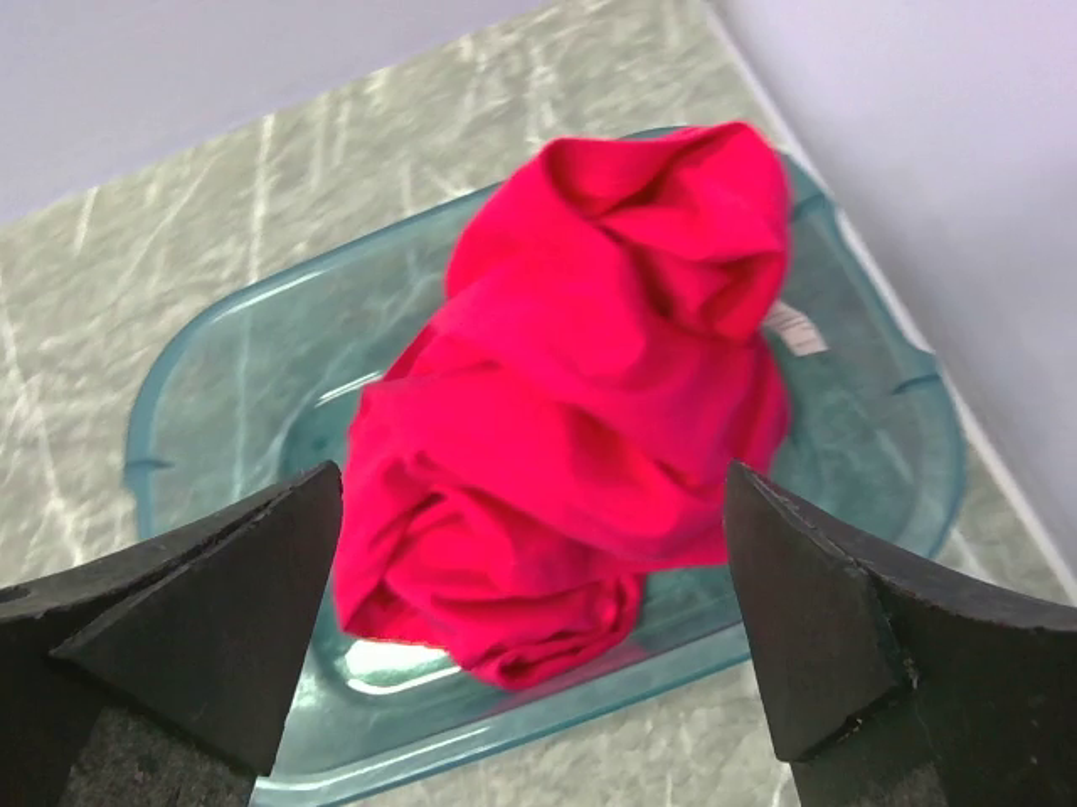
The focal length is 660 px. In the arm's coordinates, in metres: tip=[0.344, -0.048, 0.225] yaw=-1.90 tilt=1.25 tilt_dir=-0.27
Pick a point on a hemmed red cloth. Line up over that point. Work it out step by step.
Hemmed red cloth: pixel (541, 453)
Where the gripper would land: (613, 578)
Gap right in the picture ≈ -0.023 m
Gap up in the picture ≈ 0.045 m
Picture right, in the arm's axes = (cos(yaw), sin(yaw)) = (cos(-1.90), sin(-1.90)) = (-0.323, -0.946)
Picture up, in the arm's axes = (-sin(yaw), cos(yaw)) = (0.946, -0.323)
Move = gap right × picture right + gap up × picture up = -0.023 × (-0.323, -0.946) + 0.045 × (0.946, -0.323) = (0.050, 0.007) m
Target = tip + move = (0.344, -0.048) + (0.050, 0.007) = (0.394, -0.041) m
Length of the move = √(0.050² + 0.007²) = 0.050 m
Already lined up (within 0.02 m)? 0.050 ≥ 0.02, so no
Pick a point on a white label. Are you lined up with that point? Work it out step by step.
White label: pixel (801, 337)
Where the gripper would land: (613, 578)
Gap right in the picture ≈ 0.102 m
Gap up in the picture ≈ 0.117 m
Picture right, in the arm's axes = (cos(yaw), sin(yaw)) = (cos(-1.90), sin(-1.90)) = (-0.323, -0.946)
Picture up, in the arm's axes = (-sin(yaw), cos(yaw)) = (0.946, -0.323)
Move = gap right × picture right + gap up × picture up = 0.102 × (-0.323, -0.946) + 0.117 × (0.946, -0.323) = (0.078, -0.134) m
Target = tip + move = (0.344, -0.048) + (0.078, -0.134) = (0.422, -0.182) m
Length of the move = √(0.078² + (-0.134)²) = 0.155 m
Lined up (within 0.02 m)? 0.155 ≥ 0.02, so no
